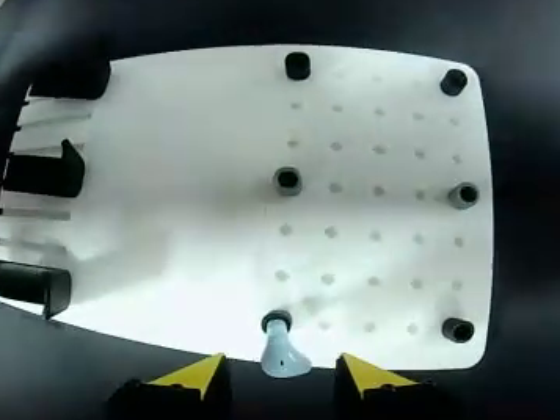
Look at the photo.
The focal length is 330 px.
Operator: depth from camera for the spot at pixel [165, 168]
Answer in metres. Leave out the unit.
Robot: 0.158
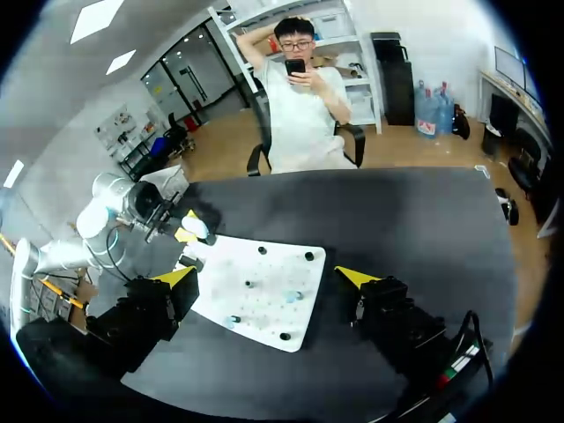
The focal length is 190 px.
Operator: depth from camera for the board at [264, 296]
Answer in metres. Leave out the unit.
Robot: 0.252
